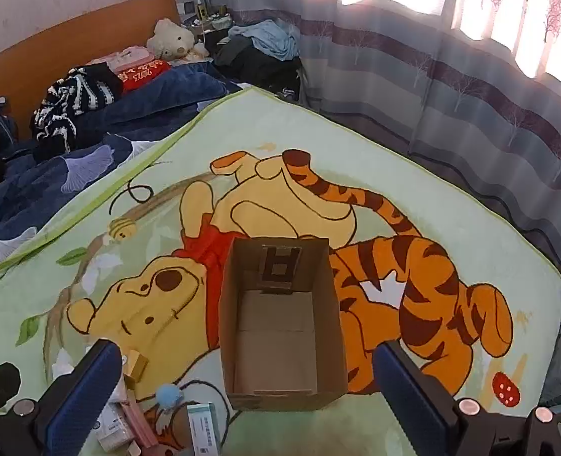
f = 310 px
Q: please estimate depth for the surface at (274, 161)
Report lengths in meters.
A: 0.815 meters.
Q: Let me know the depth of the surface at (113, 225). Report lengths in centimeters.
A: 62.1 centimeters.
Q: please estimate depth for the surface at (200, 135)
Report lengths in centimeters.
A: 87.5 centimeters.
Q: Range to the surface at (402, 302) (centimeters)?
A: 57.5 centimeters.
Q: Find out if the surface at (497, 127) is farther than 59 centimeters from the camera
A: Yes.
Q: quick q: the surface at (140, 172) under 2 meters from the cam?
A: Yes.
